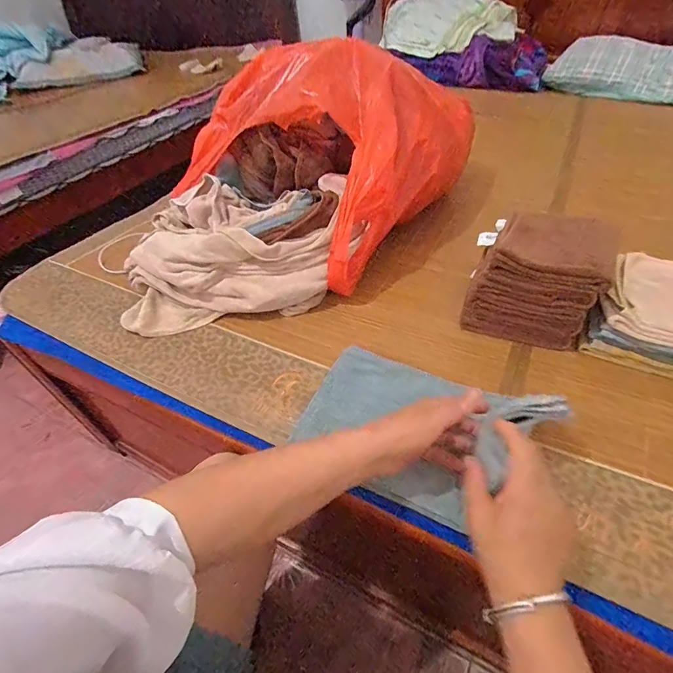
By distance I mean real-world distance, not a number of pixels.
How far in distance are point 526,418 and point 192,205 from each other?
583mm

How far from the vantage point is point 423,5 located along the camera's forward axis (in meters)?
1.486

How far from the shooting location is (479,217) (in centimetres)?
77.8

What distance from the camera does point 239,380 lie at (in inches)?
21.59

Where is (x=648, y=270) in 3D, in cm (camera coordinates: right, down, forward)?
(43.0, -9.1, 52.4)

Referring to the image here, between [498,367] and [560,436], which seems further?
[498,367]

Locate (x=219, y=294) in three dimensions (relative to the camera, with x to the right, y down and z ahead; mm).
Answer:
(-182, -65, 591)

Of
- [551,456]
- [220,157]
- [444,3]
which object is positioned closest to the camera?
[551,456]

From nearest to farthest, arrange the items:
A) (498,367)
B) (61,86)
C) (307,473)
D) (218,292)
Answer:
(307,473)
(498,367)
(218,292)
(61,86)

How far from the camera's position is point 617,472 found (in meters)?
0.410

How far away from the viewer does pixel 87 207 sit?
1658 mm

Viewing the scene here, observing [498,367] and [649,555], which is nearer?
[649,555]

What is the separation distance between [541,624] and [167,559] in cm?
27.9

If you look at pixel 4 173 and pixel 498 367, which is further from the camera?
pixel 4 173

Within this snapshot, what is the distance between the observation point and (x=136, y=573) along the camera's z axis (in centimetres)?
27.1

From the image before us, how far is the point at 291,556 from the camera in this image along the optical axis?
30.96 inches

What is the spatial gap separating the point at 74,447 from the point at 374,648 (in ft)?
2.915

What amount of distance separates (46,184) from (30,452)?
3.066 ft

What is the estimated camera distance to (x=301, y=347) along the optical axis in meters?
0.628

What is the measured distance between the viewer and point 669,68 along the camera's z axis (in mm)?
1144

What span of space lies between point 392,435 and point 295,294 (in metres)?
0.324

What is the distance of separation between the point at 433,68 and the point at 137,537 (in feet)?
5.552

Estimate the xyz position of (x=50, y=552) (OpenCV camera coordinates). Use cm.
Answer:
(-18.7, 14.2, 24.9)
